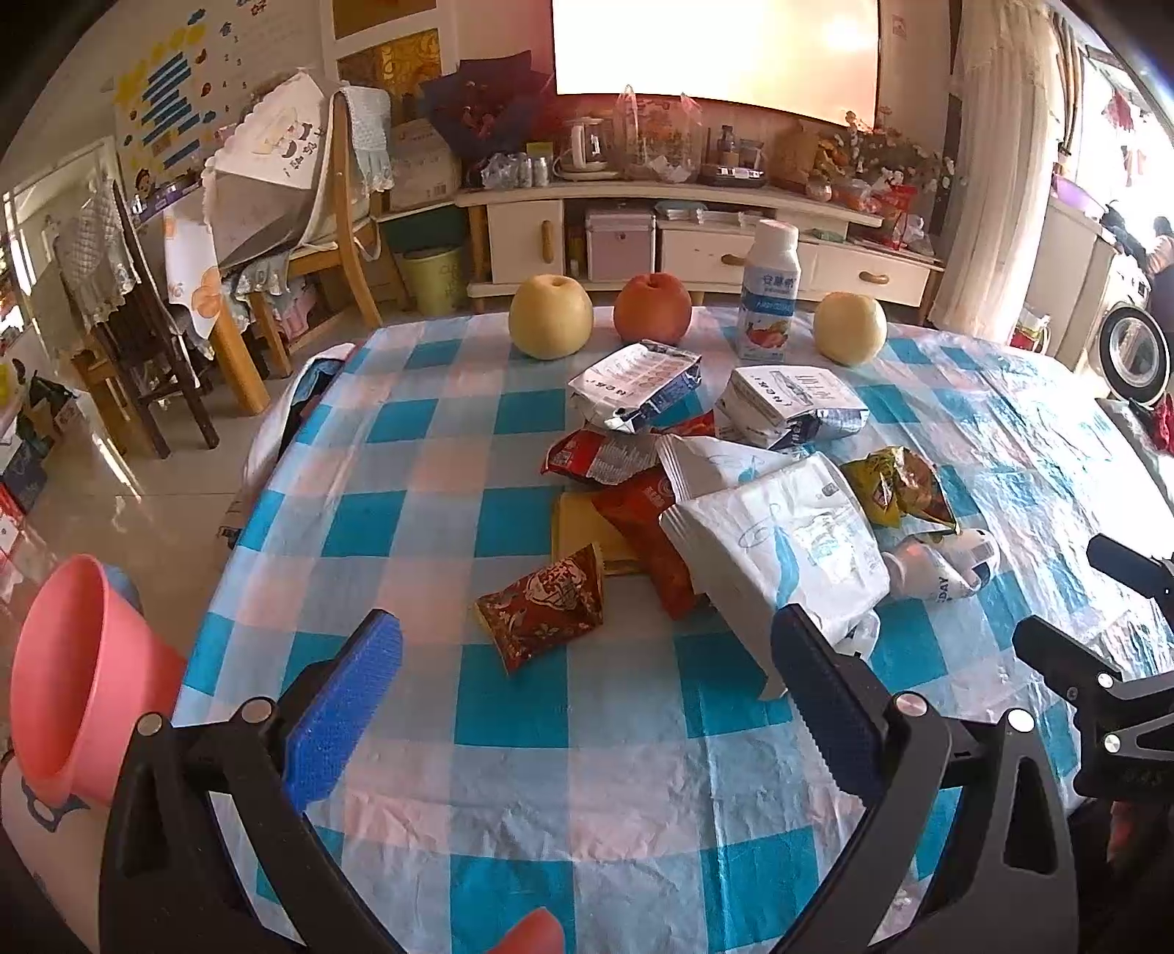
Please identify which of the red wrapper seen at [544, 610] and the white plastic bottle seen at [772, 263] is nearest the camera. The red wrapper
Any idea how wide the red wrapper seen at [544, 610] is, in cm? Around 3.8 cm
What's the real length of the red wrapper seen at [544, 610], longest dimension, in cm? Around 6.4 cm
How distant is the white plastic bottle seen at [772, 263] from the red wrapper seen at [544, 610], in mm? Around 339 mm
